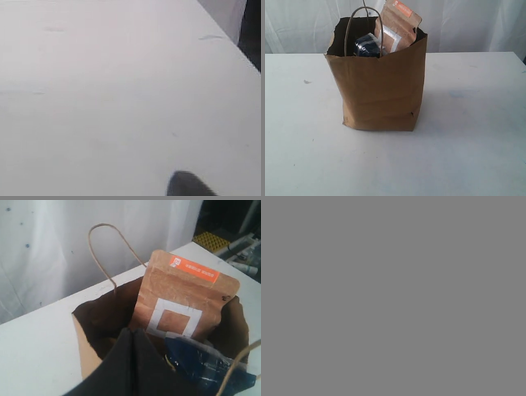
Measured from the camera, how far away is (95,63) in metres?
0.561

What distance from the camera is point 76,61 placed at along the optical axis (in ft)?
1.853

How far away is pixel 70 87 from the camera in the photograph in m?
0.514

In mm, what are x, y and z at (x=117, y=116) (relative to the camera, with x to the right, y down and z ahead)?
(-12, 18, 471)

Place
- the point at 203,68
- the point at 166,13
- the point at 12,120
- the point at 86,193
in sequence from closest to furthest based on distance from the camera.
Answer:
the point at 86,193 → the point at 12,120 → the point at 203,68 → the point at 166,13

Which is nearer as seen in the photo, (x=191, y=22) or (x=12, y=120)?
(x=12, y=120)

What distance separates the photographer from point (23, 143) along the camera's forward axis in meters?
0.428

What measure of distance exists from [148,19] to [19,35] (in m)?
0.175

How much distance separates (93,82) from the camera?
524mm

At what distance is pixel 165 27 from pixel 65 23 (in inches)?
5.18

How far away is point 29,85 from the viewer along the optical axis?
20.28 inches

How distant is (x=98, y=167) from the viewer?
1.336ft

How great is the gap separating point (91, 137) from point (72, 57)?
0.512 ft

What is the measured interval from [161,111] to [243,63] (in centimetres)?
14.1

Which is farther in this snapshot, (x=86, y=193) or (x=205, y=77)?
(x=205, y=77)

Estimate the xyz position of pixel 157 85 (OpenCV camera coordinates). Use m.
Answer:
(0.027, -0.013, 0.524)

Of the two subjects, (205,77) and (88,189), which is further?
(205,77)

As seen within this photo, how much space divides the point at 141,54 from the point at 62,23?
0.135 meters

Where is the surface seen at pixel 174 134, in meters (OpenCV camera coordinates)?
(0.038, 0.032, 0.451)

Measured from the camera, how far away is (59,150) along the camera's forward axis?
0.424m

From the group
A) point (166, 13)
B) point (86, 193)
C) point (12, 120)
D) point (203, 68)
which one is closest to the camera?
point (86, 193)

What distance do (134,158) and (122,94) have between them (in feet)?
0.341

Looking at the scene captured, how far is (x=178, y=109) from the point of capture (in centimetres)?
48.7
